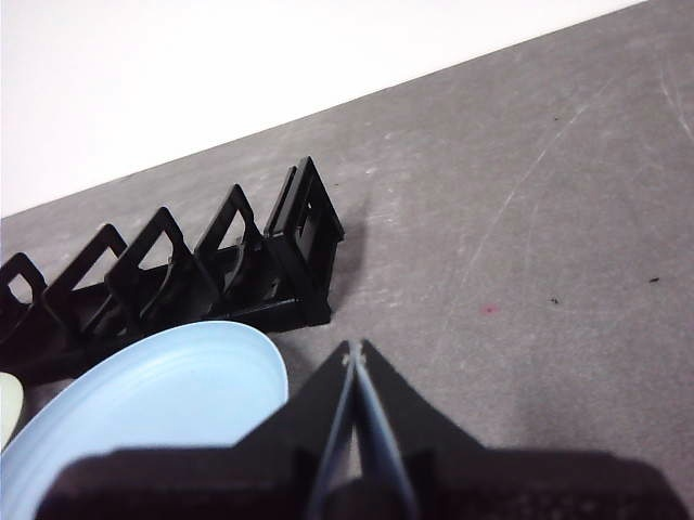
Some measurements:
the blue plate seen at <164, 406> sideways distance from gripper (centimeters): left 12
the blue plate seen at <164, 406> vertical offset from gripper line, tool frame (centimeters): down 13
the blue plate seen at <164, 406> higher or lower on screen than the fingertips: lower
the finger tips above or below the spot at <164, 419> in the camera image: above
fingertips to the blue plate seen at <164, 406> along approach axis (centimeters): 15
